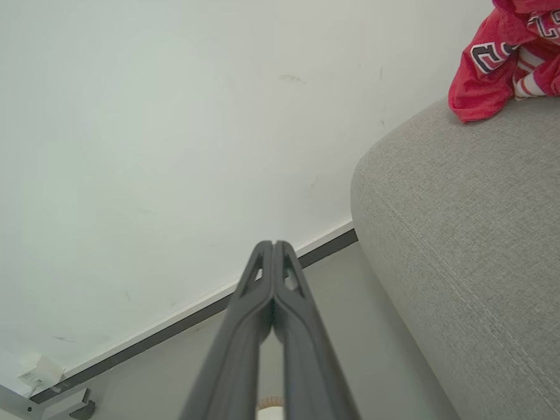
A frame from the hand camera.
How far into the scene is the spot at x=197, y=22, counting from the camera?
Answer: approx. 549 mm
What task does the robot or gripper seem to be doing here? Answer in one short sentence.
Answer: It may be about to pick up or tidy some clothing, though the gripper isn't holding anything yet.
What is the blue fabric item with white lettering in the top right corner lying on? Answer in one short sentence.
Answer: The fabric item with white lettering is red, not blue, and it lies on a grey upholstered surface.
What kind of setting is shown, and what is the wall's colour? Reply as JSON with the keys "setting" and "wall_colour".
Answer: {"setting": "indoor room", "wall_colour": "white"}
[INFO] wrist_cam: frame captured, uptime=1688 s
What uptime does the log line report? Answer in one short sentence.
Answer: The log line reports an uptime of 1688 s.
